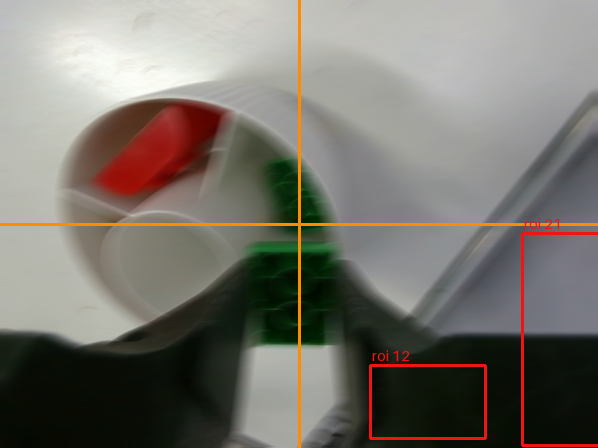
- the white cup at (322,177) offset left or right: 13 millimeters to the right
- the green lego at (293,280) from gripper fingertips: 6 millimeters
